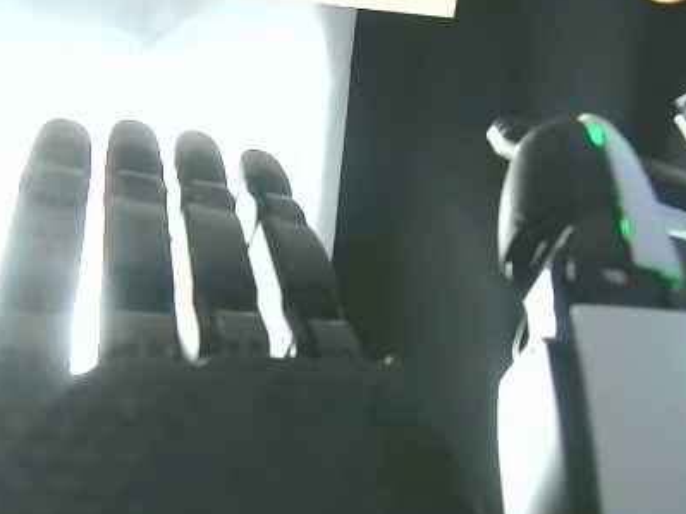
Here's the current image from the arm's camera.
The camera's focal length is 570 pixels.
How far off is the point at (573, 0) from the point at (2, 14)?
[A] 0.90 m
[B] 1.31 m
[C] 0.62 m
[C]
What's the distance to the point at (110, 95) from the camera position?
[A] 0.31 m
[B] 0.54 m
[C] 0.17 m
[B]
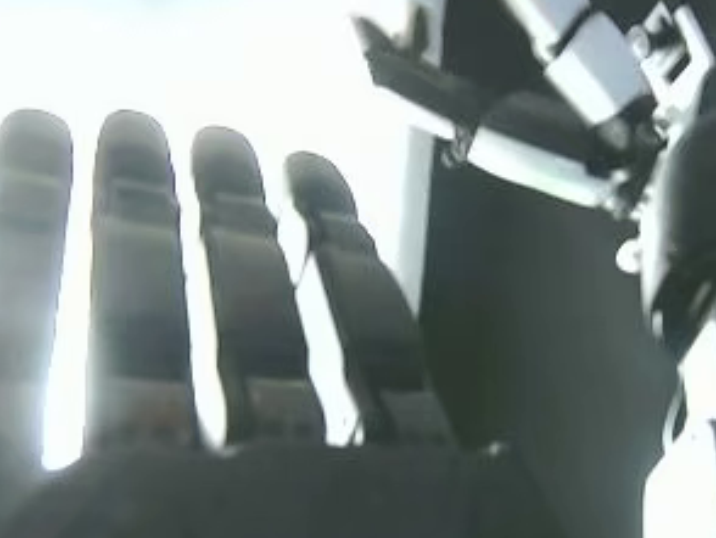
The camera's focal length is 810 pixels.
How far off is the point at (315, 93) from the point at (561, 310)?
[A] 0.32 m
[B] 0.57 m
[A]
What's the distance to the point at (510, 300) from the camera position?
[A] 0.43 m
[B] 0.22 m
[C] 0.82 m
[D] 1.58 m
[C]
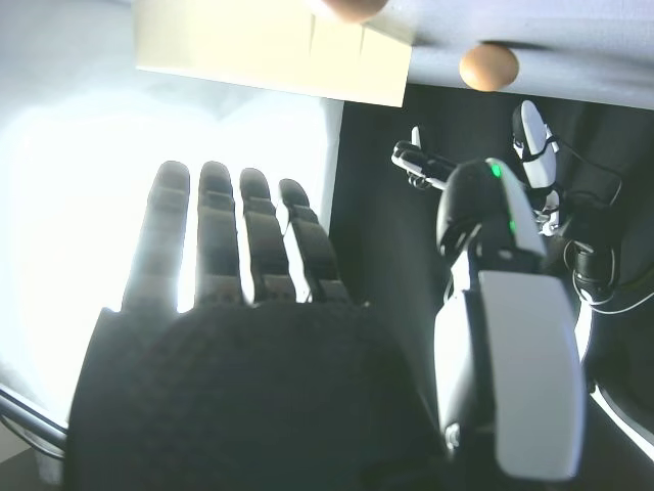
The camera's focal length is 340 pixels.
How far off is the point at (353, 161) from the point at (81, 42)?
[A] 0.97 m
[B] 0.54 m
[B]
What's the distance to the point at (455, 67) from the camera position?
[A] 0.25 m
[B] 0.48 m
[B]
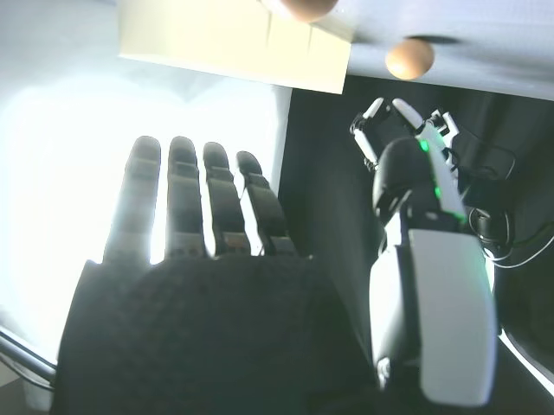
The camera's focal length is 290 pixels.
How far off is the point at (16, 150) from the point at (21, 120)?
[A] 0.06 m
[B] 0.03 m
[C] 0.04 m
[C]
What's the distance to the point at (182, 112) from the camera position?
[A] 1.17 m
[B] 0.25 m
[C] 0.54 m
[C]
